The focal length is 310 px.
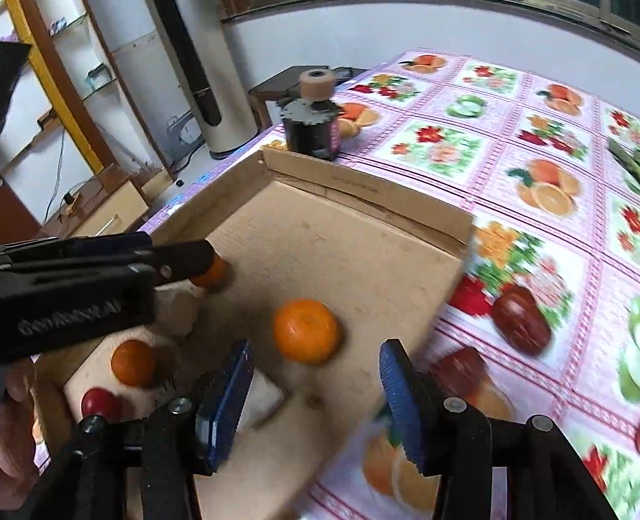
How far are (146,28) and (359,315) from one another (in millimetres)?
2188

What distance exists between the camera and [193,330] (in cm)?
20.4

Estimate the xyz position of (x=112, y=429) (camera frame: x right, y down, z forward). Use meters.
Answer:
(-0.059, 0.049, 0.065)

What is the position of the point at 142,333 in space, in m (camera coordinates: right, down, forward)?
(-0.136, 0.057, 0.208)

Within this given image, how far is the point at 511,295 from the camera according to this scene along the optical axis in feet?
0.511

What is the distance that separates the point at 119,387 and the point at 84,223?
5.129 ft

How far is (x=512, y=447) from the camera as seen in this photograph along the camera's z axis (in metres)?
0.061

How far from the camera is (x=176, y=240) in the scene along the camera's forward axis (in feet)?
0.804

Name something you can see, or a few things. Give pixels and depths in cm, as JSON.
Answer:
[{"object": "box", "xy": [357, 185], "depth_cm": 23.1}, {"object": "black pot", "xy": [312, 129], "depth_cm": 27.2}]

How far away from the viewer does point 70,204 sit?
1351 millimetres

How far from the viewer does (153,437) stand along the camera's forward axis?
0.061 metres

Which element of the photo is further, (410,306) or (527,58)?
(527,58)

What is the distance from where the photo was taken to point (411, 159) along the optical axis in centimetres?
29.0

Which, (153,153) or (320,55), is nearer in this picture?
(320,55)

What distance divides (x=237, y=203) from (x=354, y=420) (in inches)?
8.29

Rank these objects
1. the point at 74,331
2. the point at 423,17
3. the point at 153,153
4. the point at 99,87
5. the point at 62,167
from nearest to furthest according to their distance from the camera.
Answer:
1. the point at 74,331
2. the point at 423,17
3. the point at 99,87
4. the point at 62,167
5. the point at 153,153

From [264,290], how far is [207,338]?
5.2cm

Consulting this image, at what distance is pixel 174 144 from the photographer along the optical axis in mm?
1899
